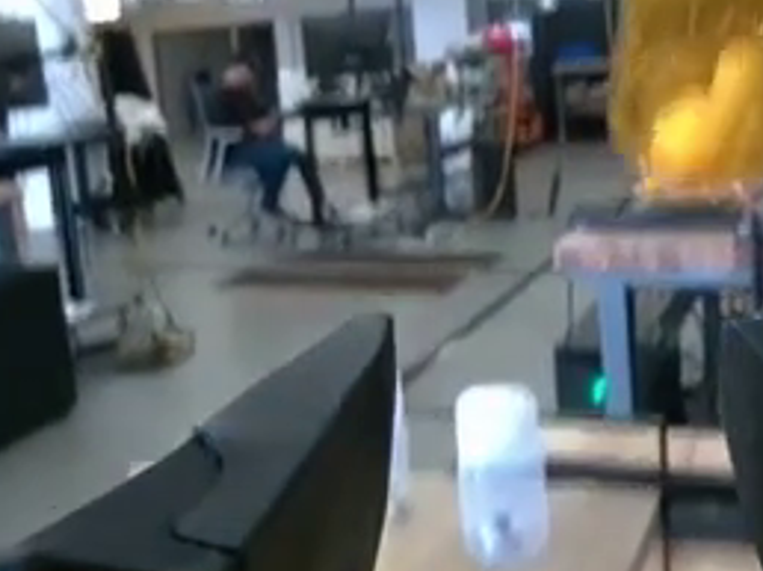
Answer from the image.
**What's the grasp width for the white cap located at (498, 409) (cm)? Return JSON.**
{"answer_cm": 3.4}

